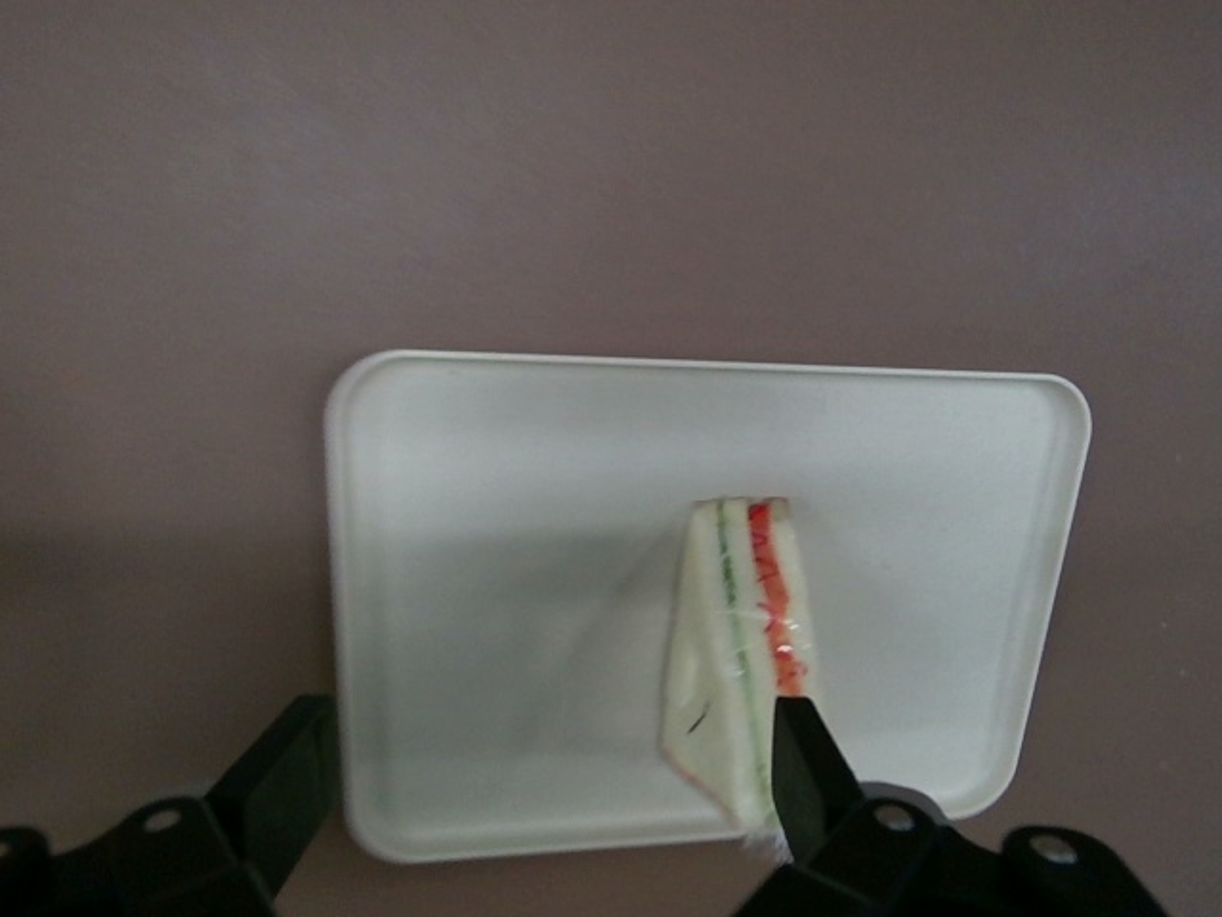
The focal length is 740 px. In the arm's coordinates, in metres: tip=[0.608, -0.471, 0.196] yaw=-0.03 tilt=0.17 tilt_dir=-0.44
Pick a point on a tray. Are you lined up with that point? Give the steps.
Tray: pixel (510, 497)
Going straight down, the gripper lands at: (523, 485)
Error right in the image ≈ -0.007 m
Error up in the image ≈ -0.005 m
Image right, in the arm's axes = (cos(yaw), sin(yaw)) = (cos(-0.03), sin(-0.03)) = (1.000, -0.030)
Image up, in the arm's axes = (-sin(yaw), cos(yaw)) = (0.030, 1.000)
Move = error right * image right + error up * image up = -0.007 * (1.000, -0.030) + (-0.005) * (0.030, 1.000) = (-0.007, -0.005) m
Target = tip + move = (0.608, -0.471) + (-0.007, -0.005) = (0.601, -0.476) m
Distance to move = sqrt((-0.007)^2 + (-0.005)^2) = 0.009 m
Lined up (within 0.02 m)? 0.009 < 0.02, so yes
